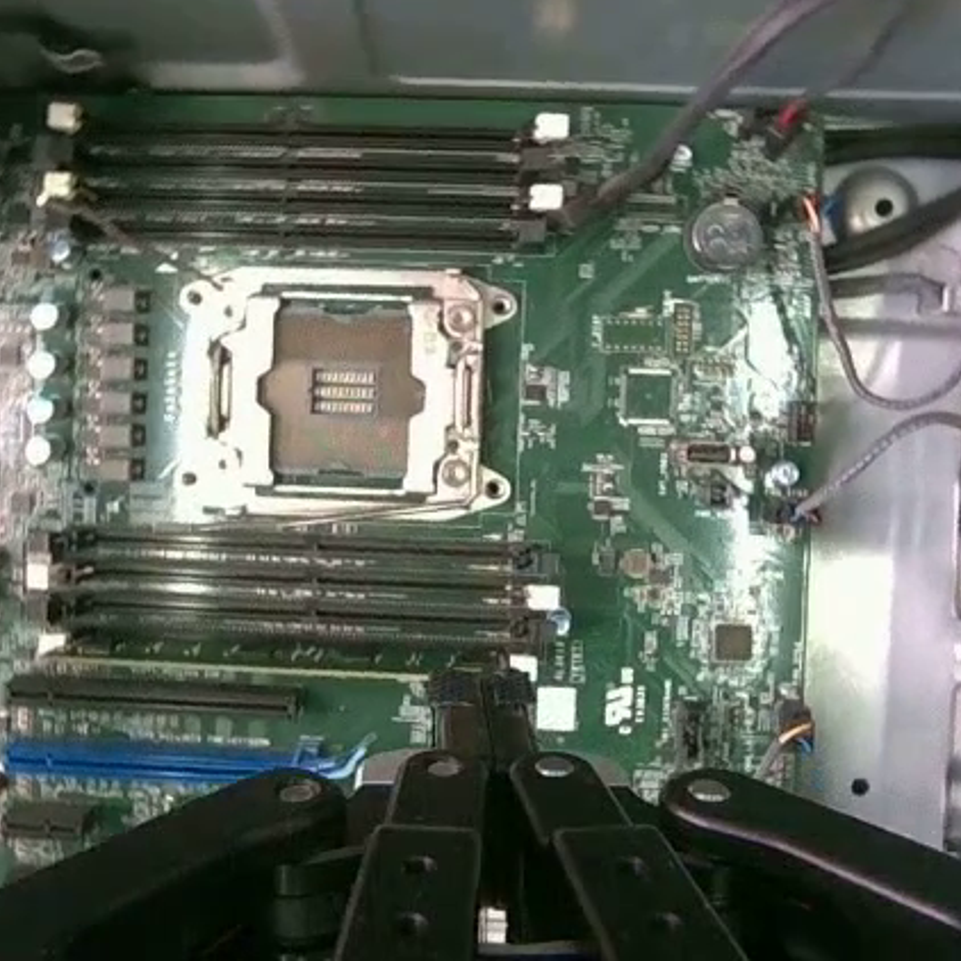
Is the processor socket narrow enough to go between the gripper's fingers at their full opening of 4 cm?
nope
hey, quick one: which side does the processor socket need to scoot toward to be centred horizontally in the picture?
right
